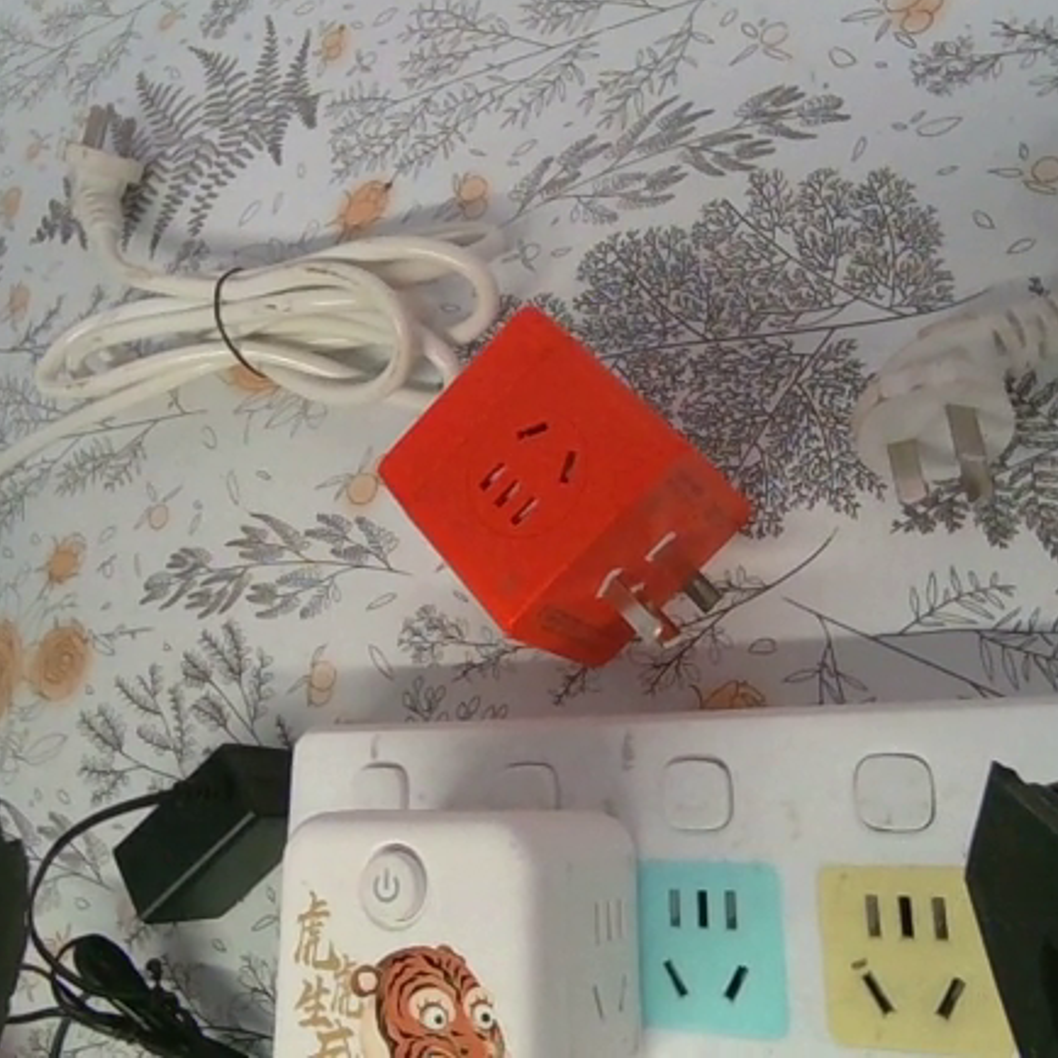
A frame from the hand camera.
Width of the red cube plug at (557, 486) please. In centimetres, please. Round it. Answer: 8
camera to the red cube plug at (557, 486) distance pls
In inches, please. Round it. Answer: 9
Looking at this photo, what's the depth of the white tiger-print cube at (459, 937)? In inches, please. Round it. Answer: 7
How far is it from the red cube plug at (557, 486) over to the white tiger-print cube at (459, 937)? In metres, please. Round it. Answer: 0.10
